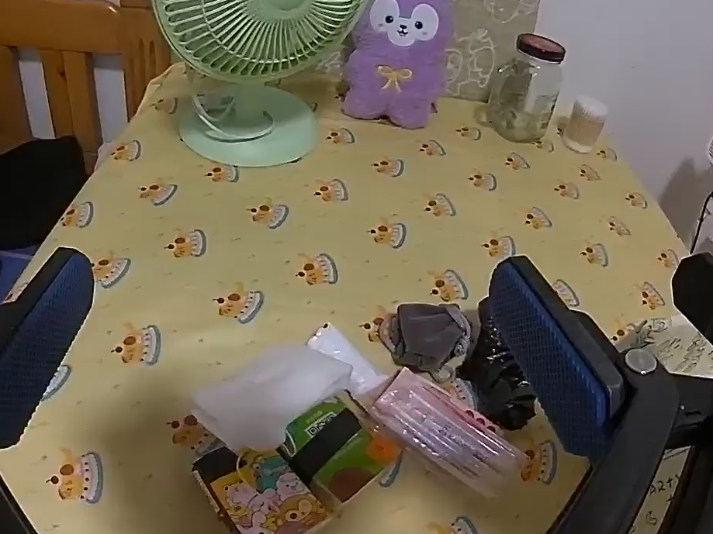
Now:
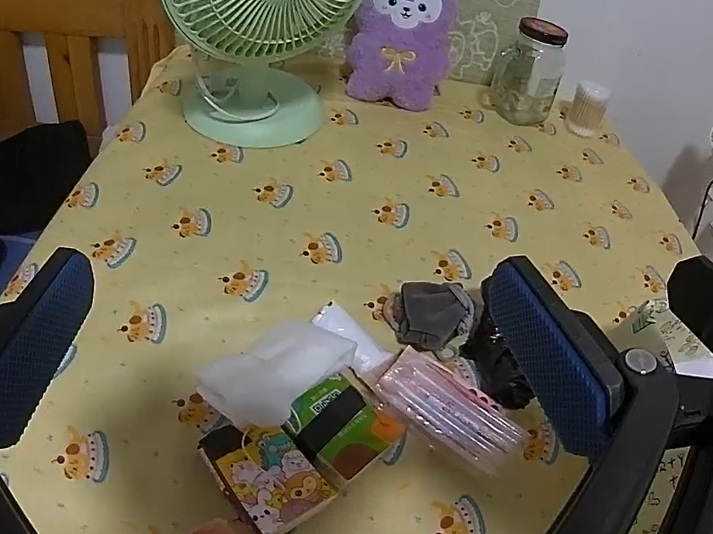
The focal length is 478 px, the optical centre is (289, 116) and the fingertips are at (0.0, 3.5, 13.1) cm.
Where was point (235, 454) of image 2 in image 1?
[230, 477]
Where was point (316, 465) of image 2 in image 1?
[312, 488]
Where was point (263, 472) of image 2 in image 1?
[257, 494]
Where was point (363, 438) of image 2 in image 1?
[358, 461]
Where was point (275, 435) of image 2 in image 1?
[270, 457]
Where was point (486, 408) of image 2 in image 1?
[483, 430]
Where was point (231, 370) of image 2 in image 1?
[226, 392]
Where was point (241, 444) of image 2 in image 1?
[236, 467]
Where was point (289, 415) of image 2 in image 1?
[284, 438]
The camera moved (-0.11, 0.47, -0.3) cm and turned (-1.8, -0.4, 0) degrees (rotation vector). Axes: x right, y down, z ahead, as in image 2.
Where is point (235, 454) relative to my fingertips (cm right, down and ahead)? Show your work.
In image 1: (230, 477)
Lens distortion: too large to triangulate
Depth ≈ 22.0 cm
Right of the camera ≈ -3.1 cm
Down from the camera ≈ 19.2 cm
Offset = (right, down, depth) − fingertips = (-3.1, 19.2, 22.0) − (0.0, 3.5, 13.1) = (-3.1, 15.7, 8.9) cm
Between the fingers? no
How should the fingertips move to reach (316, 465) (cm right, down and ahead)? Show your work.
In image 1: (312, 488)
Lens distortion: too large to triangulate
Depth ≈ 22.6 cm
Right of the camera ≈ 1.6 cm
Down from the camera ≈ 20.6 cm
Offset = (right, down, depth) − fingertips = (1.6, 20.6, 22.6) − (0.0, 3.5, 13.1) = (1.6, 17.1, 9.5) cm
Between the fingers? no
